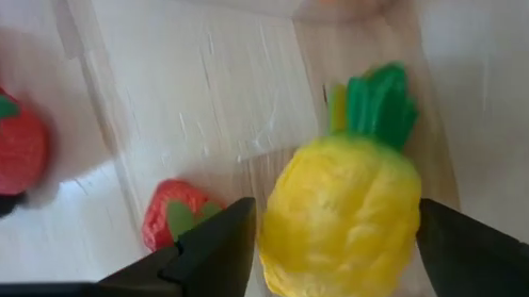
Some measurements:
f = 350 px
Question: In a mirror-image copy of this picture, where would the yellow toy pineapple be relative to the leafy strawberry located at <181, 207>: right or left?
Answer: left

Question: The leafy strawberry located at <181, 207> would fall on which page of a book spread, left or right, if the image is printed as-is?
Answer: left

